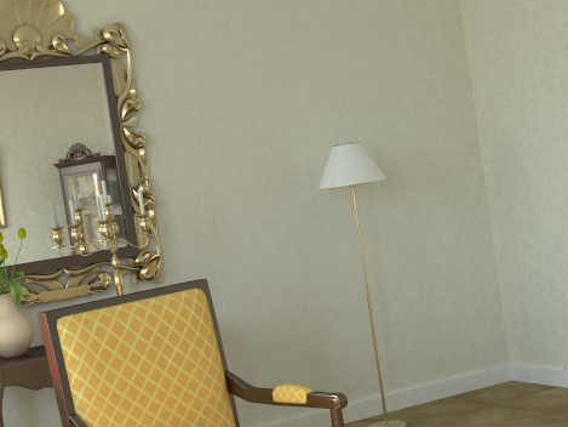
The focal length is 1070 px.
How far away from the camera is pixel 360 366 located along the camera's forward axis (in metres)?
6.18

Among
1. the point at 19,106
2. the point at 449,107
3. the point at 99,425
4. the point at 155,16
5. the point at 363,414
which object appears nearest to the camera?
the point at 99,425

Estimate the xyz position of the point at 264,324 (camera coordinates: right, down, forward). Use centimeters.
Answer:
(-11, 61, 590)

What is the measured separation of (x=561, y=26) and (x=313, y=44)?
52.8 inches

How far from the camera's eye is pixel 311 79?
6.12 meters

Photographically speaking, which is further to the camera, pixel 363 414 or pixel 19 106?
pixel 363 414

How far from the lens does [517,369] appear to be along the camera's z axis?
21.7ft

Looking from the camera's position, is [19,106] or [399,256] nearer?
[19,106]

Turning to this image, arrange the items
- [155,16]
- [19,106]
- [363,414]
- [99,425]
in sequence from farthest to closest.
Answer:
[363,414] > [155,16] > [19,106] > [99,425]

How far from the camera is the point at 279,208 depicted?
5.98 metres

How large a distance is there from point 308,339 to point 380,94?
1.49 m

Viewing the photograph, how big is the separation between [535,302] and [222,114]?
217 cm

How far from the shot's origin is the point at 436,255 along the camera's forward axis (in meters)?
6.47

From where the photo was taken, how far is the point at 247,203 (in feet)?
19.3

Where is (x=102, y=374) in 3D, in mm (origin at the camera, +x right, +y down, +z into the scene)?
(-565, 499, 3296)

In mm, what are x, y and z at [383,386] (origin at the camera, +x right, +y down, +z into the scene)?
(572, 1000, 6247)

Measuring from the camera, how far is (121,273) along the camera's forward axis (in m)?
5.49

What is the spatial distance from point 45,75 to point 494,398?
310cm

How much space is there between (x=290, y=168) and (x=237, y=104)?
463 millimetres

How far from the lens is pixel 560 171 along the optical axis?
6109 millimetres

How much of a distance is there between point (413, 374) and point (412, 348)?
0.15 m

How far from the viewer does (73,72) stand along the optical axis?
540 cm
